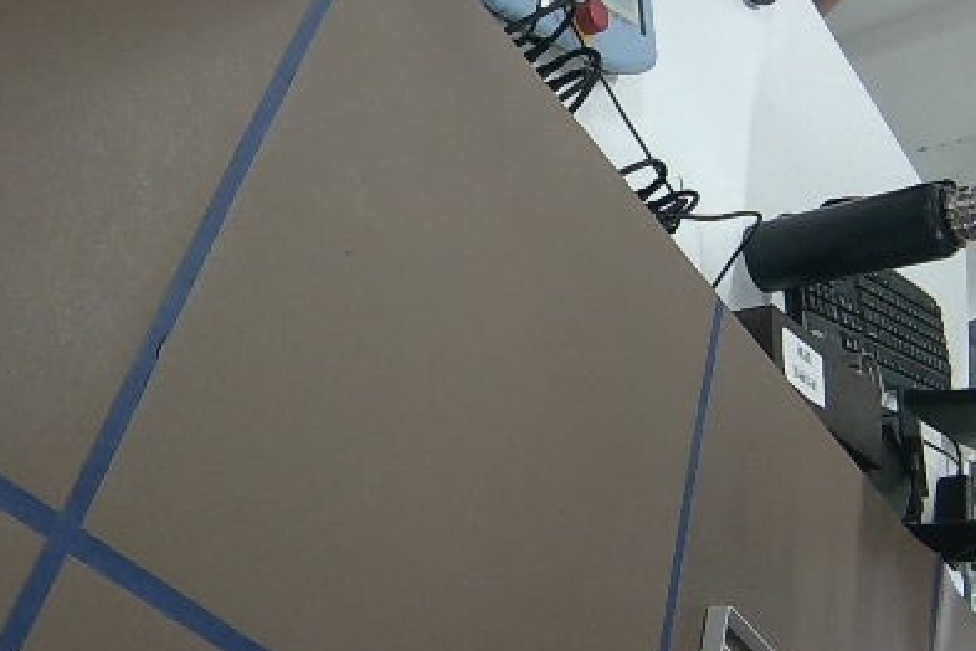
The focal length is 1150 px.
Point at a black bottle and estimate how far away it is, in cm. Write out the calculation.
Position in the image: (912, 224)
Edges: (866, 198), (881, 268)
Apparent size = √((881 − 866)² + (268 − 198)²) = 72 px
Actual size ≈ 6.6 cm
Distance = focal length × actual size ÷ apparent size = 1150 × 6.6 ÷ 72 = 105.4 cm
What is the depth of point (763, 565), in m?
0.796
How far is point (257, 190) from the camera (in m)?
0.520
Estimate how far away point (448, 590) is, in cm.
55.4
